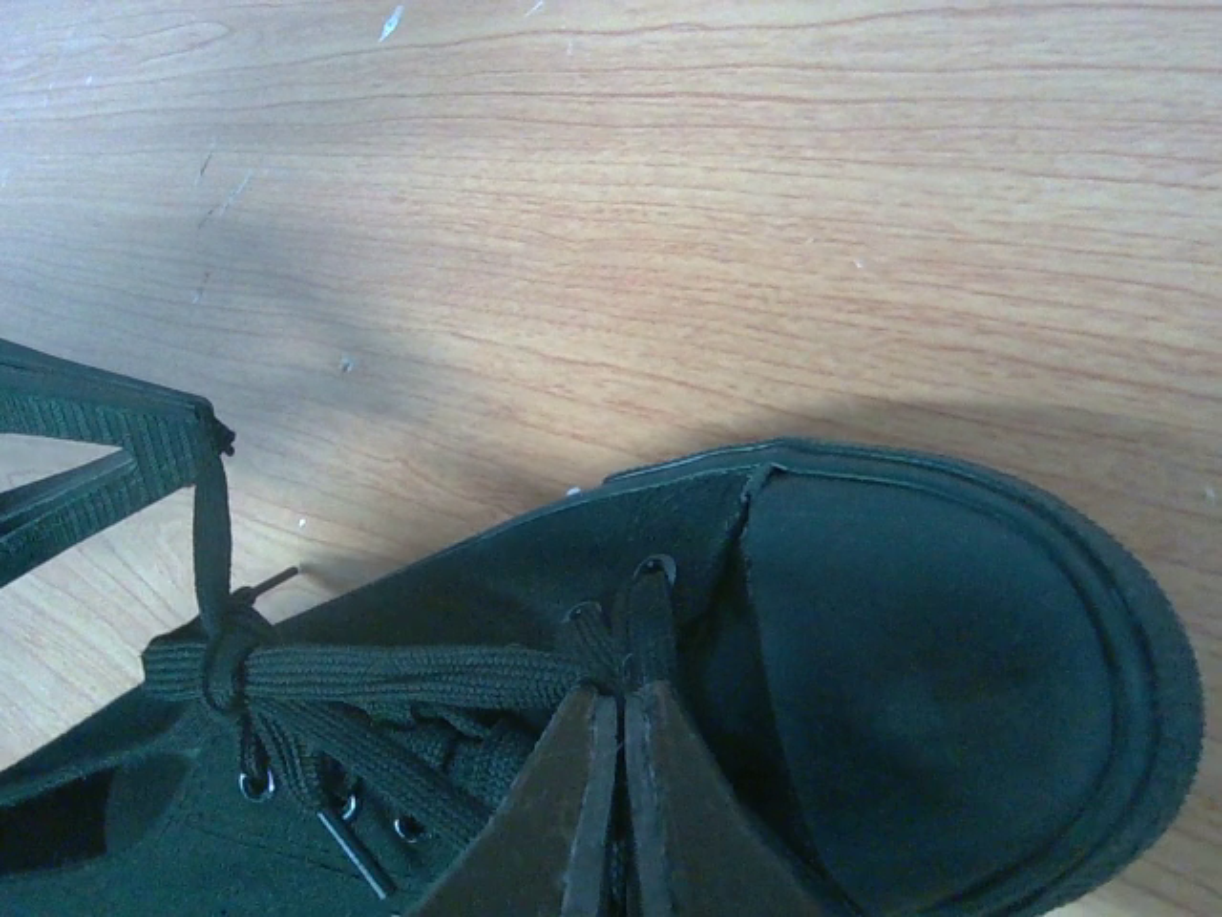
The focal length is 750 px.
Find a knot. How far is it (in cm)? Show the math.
Position in the image: (226, 654)
Edge pixels: (212, 712), (251, 606)
Size in the image = sqrt((251 - 212)^2 + (712 - 606)^2) = 113 px
True size ≈ 2.2 cm
Depth = focal length * true size / size in the image = 750 * 2.2 / 113 = 14.6 cm
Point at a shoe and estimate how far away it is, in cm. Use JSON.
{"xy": [936, 682], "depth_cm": 10.0}
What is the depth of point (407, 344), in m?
0.220
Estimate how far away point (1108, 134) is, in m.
0.143
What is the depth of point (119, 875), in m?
0.165
